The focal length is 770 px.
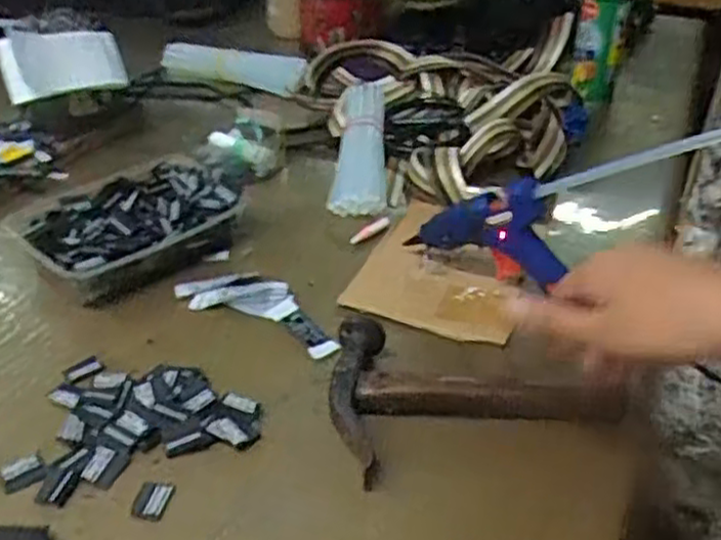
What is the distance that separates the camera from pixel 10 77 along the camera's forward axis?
0.717 metres

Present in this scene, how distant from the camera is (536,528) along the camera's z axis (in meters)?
0.420

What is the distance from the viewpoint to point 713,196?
603mm

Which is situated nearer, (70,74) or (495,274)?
(495,274)

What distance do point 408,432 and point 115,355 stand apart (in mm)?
213

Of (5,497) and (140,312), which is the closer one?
(5,497)

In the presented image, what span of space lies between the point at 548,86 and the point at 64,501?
23.89 inches

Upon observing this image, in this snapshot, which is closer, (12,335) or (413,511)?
(413,511)

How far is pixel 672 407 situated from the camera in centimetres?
66.9

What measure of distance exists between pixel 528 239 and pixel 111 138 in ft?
1.635

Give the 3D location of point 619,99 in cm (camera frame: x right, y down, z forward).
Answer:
(30.6, -20.2, 90.9)

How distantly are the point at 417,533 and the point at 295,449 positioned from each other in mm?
90

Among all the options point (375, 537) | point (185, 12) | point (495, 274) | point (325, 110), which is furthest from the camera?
point (185, 12)

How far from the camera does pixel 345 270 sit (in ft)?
2.022

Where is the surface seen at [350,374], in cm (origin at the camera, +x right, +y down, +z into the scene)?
(-0.6, 6.6, 48.7)

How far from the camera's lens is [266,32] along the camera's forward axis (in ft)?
3.920

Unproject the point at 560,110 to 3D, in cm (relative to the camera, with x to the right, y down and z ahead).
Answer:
(21.6, -17.2, 82.9)

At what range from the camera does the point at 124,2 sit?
126.3 centimetres

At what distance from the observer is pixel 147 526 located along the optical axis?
0.416m

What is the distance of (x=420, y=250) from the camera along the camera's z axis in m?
0.622

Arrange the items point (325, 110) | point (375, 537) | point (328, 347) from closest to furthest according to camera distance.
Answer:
point (375, 537)
point (328, 347)
point (325, 110)

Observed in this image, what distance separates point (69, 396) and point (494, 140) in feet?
1.480

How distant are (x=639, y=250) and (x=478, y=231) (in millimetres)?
171
